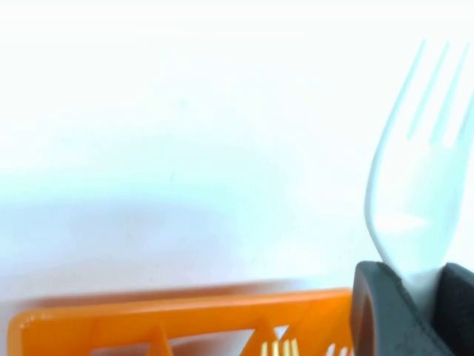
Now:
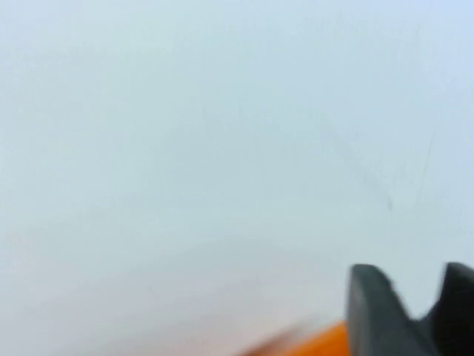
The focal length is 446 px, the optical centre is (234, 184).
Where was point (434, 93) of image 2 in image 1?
out of view
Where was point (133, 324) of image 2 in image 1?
[125, 206]
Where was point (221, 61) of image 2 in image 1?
out of view
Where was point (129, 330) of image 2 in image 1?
[119, 211]
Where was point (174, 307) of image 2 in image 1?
[173, 207]
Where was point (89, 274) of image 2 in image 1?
[98, 132]
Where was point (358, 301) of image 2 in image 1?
on the gripper
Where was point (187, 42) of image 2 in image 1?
out of view
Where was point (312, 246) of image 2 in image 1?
[329, 205]
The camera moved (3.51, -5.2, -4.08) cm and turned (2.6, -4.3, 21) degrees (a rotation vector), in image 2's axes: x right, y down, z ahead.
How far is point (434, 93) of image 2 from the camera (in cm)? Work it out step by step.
Match in image 1: out of view, so can't triangulate
Depth by eye ~ 42.2 cm
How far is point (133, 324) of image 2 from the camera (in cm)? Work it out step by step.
Match in image 1: (125, 206)
Lens distortion: small
With the camera's turn undone = (125, 206) rotated by (-2.6, 4.3, -21) degrees = (177, 257)
Disparity in y = 257 - 324 = -67 px
Pixels from centre = 257 - 184 = 73 px
Depth = (focal length * move down - pixels from centre * move ahead) / disparity = (446 * (-5.2) - 73 * (-4.08)) / (-67) = (-2319.2 - (-297.84)) / (-67) = -2021.36 / (-67) = 30.2 cm
